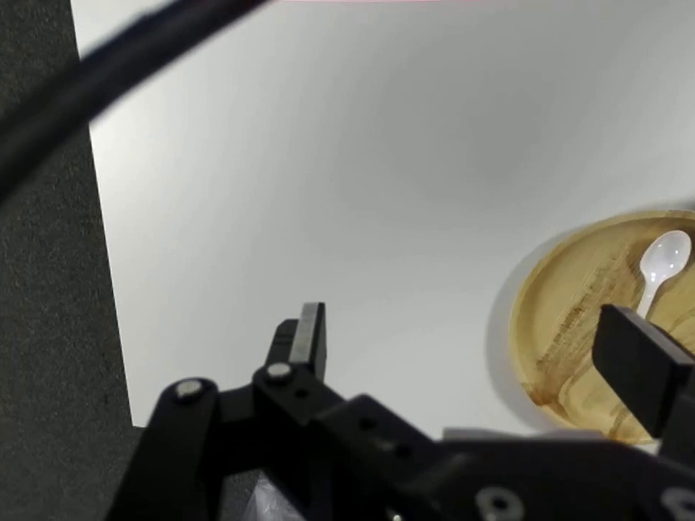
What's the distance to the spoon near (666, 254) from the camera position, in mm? ~458 mm.
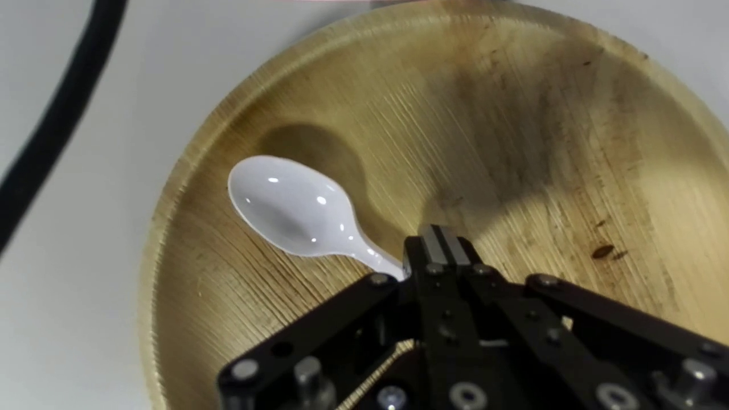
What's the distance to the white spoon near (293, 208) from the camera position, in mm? ~173 mm.
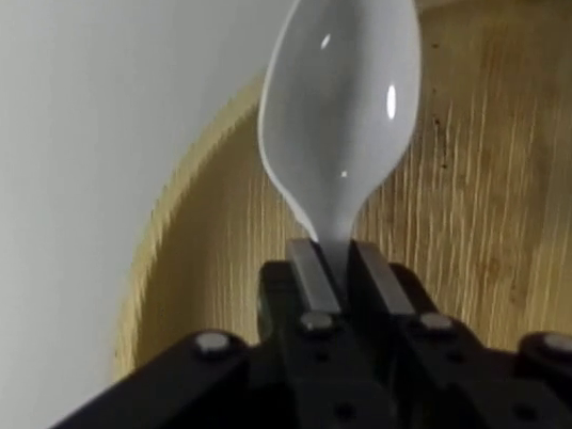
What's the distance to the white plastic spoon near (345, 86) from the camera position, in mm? ~172 mm.
